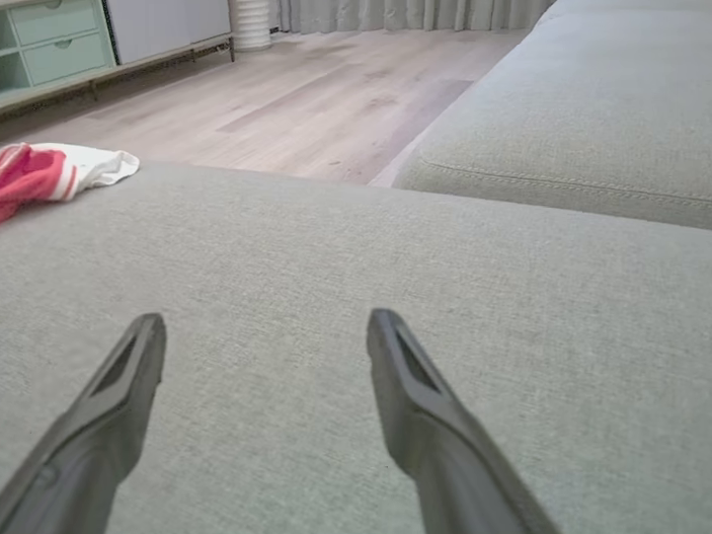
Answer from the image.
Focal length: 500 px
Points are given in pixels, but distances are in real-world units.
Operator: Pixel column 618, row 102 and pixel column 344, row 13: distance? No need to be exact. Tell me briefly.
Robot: I get 138 inches.
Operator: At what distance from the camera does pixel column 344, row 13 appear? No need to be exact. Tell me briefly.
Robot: Depth: 146 inches.
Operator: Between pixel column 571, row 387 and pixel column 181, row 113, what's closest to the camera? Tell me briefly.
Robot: Pixel column 571, row 387 is in front.
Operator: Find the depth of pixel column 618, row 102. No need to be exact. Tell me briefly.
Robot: Its depth is about 25 inches.
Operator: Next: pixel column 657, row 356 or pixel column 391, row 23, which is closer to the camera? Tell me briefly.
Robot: Pixel column 657, row 356 is in front.
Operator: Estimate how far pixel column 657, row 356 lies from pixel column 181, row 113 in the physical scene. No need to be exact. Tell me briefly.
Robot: It's about 84 inches.
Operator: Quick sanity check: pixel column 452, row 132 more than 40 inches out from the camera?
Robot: Nope
